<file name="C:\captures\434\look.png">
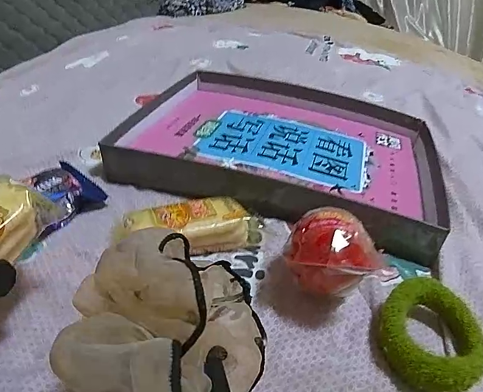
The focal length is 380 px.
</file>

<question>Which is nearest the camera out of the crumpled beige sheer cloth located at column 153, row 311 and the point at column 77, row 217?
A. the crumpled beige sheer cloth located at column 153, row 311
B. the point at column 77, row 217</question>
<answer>A</answer>
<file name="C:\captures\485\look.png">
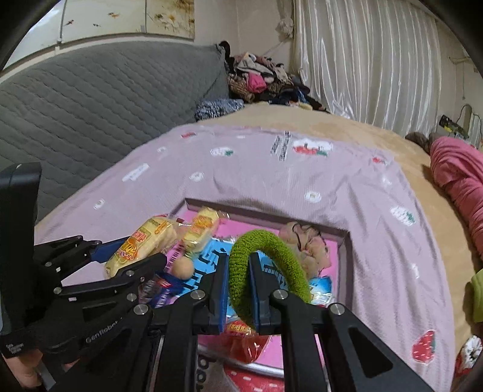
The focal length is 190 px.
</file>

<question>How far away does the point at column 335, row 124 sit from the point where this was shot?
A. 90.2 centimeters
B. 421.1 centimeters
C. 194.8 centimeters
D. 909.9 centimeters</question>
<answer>A</answer>
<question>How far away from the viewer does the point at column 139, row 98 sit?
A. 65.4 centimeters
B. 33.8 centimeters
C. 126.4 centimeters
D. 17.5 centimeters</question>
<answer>A</answer>
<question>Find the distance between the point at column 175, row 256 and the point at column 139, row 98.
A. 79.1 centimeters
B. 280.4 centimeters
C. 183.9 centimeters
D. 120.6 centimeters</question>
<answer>A</answer>
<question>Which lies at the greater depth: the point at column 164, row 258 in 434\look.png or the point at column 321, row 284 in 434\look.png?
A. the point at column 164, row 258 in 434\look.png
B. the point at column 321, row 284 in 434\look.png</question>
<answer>B</answer>
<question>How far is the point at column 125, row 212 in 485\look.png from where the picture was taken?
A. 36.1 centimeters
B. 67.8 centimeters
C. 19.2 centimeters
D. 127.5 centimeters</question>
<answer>A</answer>
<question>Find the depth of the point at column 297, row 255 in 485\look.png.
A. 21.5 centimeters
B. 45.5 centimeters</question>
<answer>A</answer>
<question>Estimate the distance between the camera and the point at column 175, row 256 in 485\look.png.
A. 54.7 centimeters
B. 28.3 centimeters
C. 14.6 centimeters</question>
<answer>B</answer>
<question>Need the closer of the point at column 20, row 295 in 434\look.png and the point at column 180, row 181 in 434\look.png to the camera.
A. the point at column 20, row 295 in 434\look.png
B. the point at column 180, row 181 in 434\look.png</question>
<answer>A</answer>
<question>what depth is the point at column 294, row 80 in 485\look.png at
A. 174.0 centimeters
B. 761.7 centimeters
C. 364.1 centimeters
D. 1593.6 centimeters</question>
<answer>A</answer>
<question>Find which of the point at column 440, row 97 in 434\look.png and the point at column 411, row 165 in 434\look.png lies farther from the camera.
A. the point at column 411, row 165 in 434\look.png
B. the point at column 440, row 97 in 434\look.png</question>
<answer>B</answer>
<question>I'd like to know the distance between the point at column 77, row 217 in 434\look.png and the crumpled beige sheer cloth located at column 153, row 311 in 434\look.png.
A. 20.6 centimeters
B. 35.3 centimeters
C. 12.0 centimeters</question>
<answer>A</answer>
